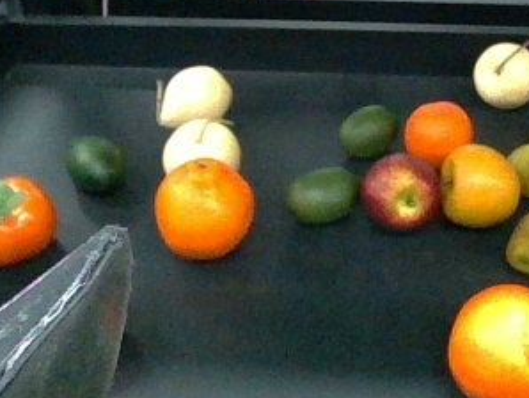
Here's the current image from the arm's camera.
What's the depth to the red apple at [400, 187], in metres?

0.717 metres

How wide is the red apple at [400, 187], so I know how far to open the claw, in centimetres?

8.0 centimetres

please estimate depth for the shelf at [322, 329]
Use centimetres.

63.3 centimetres

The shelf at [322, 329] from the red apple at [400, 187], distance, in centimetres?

16.2 centimetres

